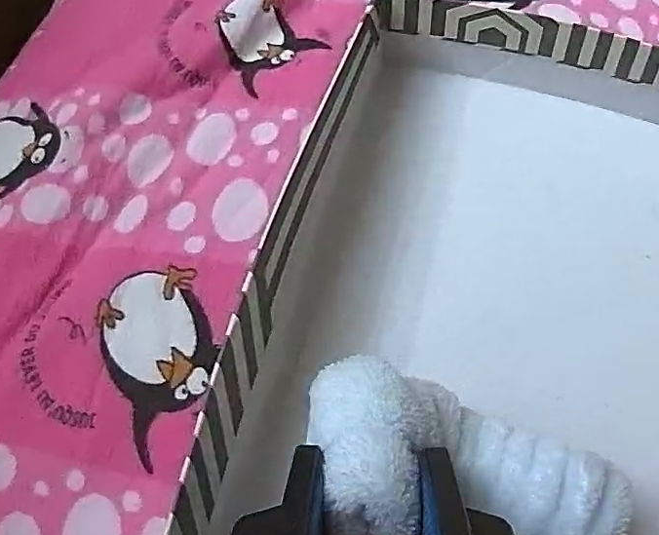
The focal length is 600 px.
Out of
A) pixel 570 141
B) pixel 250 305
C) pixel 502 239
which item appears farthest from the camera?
pixel 570 141

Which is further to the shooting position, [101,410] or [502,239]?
[502,239]

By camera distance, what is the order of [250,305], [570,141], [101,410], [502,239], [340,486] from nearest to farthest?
1. [340,486]
2. [250,305]
3. [101,410]
4. [502,239]
5. [570,141]

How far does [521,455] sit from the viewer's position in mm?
113

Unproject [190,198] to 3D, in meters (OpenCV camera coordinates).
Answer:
(-0.047, -0.024, 0.200)

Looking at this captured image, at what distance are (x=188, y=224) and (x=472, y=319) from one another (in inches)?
3.76

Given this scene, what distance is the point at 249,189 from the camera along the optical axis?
20.1 centimetres

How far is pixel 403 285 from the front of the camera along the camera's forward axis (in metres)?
0.179

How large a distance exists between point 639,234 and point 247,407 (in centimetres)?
13.9

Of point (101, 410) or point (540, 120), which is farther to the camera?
point (540, 120)

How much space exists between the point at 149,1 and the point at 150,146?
87 millimetres

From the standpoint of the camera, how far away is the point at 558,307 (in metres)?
0.172

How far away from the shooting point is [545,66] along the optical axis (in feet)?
0.687

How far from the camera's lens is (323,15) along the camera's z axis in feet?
0.818

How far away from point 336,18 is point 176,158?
0.098 m

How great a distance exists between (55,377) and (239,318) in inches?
2.82

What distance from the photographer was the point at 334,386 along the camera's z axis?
0.123m

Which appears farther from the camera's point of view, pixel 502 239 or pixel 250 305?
pixel 502 239

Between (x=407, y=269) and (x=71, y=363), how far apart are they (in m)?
0.106

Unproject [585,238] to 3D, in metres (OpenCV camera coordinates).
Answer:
(0.083, -0.011, 0.184)

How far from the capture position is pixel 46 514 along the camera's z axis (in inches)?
5.77

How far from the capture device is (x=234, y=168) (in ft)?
0.677

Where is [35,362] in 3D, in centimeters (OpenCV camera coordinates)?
(-9.1, 2.7, 16.9)
